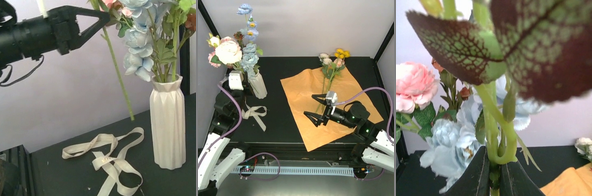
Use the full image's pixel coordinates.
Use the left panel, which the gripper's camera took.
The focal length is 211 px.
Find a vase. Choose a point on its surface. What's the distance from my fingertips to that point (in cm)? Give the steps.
Where the fingertips would meet: at (101, 165), depth ≈ 9.6 cm
Vase: at (167, 123), depth ≈ 48.6 cm
Ahead = object depth - fingertip depth = 48.6 - 9.6 = 39.0 cm
Right of the fingertips ≈ 16.5 cm
Down from the fingertips ≈ 4.0 cm
Distance = sqrt(ahead^2 + right^2 + down^2) = sqrt(39.0^2 + 16.5^2 + 4.0^2) = 42.5 cm
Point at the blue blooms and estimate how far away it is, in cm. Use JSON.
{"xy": [140, 43], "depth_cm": 40.1}
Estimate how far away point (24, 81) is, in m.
0.702
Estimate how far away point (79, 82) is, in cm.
77.3
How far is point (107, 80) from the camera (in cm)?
81.2
